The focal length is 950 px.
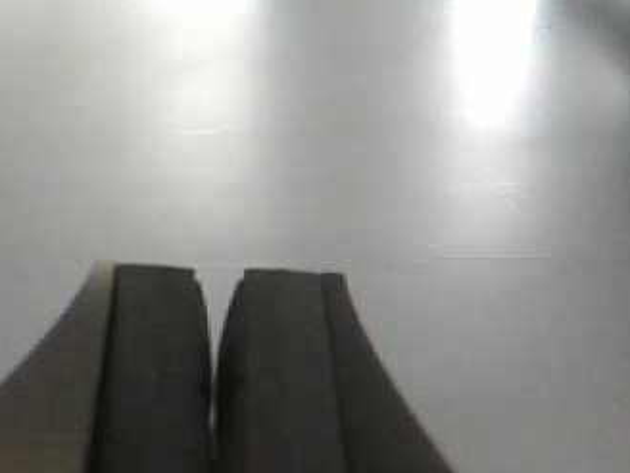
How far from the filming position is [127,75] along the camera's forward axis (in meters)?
2.50

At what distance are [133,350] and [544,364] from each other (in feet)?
5.07

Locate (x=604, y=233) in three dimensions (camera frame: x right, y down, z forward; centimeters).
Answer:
(53.7, -1.2, 188.8)

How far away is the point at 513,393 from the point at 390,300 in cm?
27.4

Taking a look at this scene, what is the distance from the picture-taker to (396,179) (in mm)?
2062

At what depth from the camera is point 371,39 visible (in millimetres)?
2681

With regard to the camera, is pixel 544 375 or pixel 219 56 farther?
pixel 219 56

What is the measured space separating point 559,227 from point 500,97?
582 millimetres

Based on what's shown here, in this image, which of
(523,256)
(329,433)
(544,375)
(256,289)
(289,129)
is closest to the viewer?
(329,433)

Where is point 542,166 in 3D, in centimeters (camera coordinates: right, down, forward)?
(48.3, -15.4, 211.2)

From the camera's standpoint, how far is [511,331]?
5.430 ft

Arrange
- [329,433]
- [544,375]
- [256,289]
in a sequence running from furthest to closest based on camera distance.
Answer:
[544,375], [256,289], [329,433]

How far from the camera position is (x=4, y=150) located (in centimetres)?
213.7

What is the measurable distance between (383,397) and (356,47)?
259.7 cm

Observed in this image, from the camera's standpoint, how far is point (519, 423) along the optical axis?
1.49m

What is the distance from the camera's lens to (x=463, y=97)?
2.39 m

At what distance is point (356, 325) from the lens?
117 millimetres

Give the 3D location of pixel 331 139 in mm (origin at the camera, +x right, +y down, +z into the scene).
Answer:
(41, -223, 2200)

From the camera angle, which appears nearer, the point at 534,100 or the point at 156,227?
the point at 156,227

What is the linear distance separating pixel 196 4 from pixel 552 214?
1435mm

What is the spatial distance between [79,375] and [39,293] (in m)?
1.67

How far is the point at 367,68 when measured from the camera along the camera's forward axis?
2532 mm
